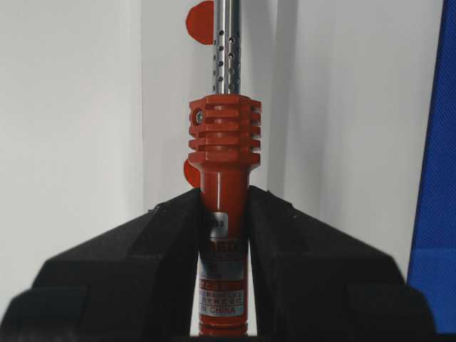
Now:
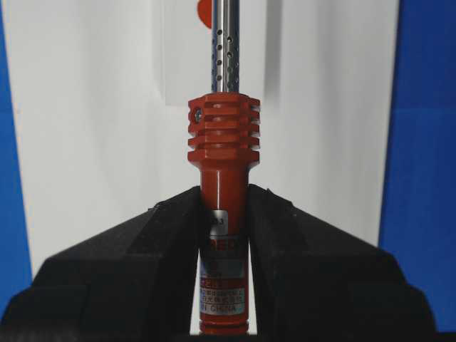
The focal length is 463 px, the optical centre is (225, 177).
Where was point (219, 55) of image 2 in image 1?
moved
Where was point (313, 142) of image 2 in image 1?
hidden
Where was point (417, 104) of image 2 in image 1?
[443, 227]
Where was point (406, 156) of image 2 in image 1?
[428, 282]
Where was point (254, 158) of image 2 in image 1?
moved
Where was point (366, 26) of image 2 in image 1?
[388, 144]
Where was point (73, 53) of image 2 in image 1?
[38, 182]
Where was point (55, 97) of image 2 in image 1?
[18, 231]
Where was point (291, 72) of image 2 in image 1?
[298, 196]
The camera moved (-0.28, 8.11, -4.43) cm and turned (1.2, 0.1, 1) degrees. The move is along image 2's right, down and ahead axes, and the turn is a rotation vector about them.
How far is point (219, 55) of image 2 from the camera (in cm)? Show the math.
Match in image 1: it moved, so can't triangulate
Depth: about 15.3 cm
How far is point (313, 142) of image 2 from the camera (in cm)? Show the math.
Match in image 1: hidden, so can't triangulate
Depth: about 30.6 cm
